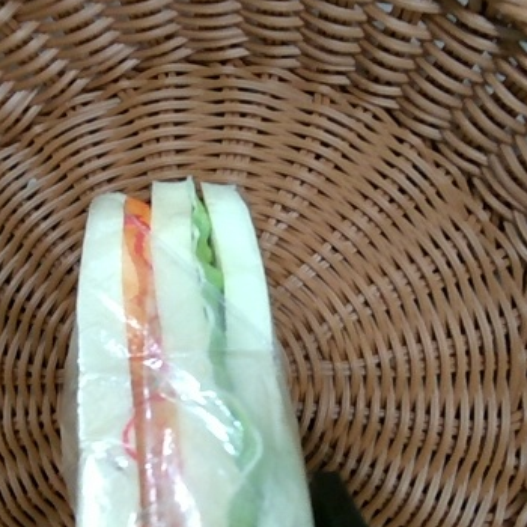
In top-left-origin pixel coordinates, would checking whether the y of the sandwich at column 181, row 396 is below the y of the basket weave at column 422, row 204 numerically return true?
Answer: No
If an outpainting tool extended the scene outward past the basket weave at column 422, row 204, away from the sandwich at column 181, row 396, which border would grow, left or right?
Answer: Right
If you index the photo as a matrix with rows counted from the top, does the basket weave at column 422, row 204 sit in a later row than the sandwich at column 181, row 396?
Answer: No
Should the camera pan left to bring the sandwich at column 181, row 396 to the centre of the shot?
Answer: Yes
